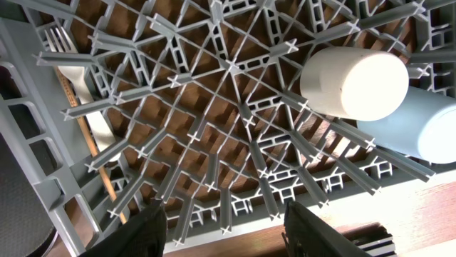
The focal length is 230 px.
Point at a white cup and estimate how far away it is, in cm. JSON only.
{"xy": [353, 81], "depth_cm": 19.0}
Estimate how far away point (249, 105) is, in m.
0.29
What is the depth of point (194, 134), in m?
0.24
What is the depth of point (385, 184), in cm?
31.6
